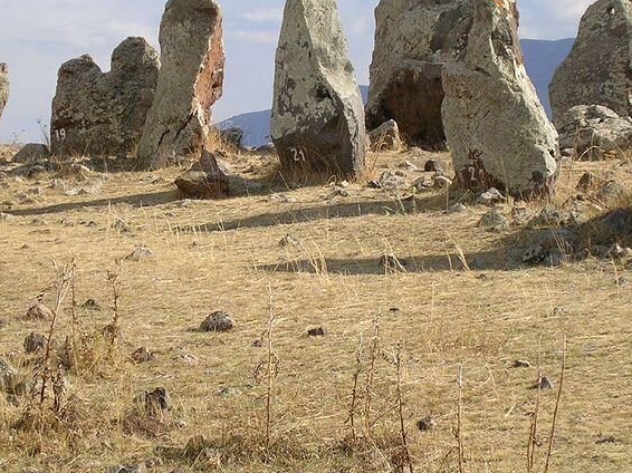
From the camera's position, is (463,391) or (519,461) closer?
(519,461)

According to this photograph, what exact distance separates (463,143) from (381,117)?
616 centimetres

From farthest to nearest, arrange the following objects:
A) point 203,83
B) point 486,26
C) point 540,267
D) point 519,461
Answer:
point 203,83 > point 486,26 > point 540,267 > point 519,461

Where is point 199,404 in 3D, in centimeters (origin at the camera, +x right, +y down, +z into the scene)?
(-57, 82, 670)

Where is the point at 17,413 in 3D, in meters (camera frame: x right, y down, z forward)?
(-1.39, 0.82, 6.37)

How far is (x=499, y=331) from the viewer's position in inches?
316

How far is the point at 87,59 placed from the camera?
19732mm

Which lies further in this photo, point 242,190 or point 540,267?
point 242,190

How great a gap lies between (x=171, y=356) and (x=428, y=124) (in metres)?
11.8

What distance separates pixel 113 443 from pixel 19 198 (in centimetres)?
964

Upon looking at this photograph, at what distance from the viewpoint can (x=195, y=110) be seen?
1804 cm

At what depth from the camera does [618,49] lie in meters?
19.3

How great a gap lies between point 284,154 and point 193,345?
7.78 metres

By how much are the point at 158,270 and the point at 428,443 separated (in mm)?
4680

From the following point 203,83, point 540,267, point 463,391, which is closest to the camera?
point 463,391

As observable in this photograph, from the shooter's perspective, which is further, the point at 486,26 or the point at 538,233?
the point at 486,26

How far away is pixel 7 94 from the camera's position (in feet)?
67.1

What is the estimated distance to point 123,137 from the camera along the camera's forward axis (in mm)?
18986

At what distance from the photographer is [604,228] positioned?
10.8 m

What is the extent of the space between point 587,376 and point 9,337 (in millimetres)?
3419

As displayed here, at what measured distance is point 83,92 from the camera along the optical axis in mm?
19350

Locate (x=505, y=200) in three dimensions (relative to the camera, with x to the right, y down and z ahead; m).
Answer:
(1.77, -0.34, 12.86)

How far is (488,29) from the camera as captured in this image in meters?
13.2
